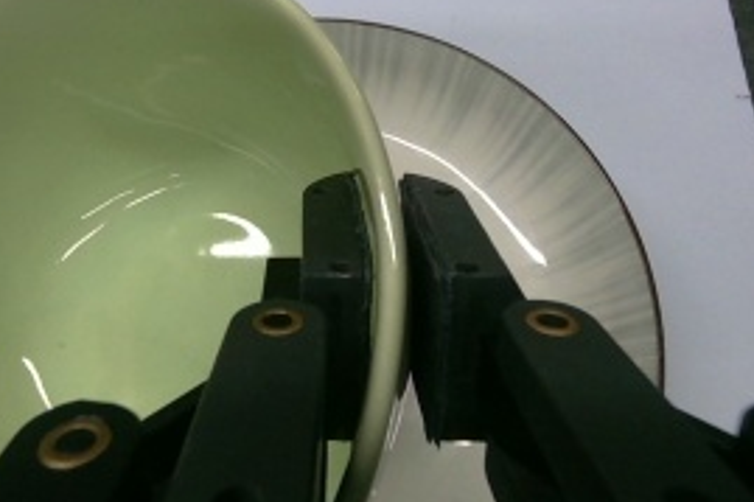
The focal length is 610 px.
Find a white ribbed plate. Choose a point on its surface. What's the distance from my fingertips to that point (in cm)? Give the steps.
Where the fingertips would meet: at (372, 222), depth ≈ 11.2 cm
White ribbed plate: at (517, 147), depth ≈ 17.2 cm
Forward = object depth - fingertip depth = 17.2 - 11.2 = 6.0 cm
Right of the fingertips ≈ 4.6 cm
Down from the fingertips ≈ -1.8 cm
Straight-line distance = √(forward² + right² + down²) = √(6.0² + 4.6² + (-1.8)²) = 7.8 cm
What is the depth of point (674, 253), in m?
0.174
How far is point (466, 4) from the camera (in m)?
0.227
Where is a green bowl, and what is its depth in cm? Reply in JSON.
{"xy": [51, 231], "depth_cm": 12.9}
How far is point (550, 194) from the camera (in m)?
0.165
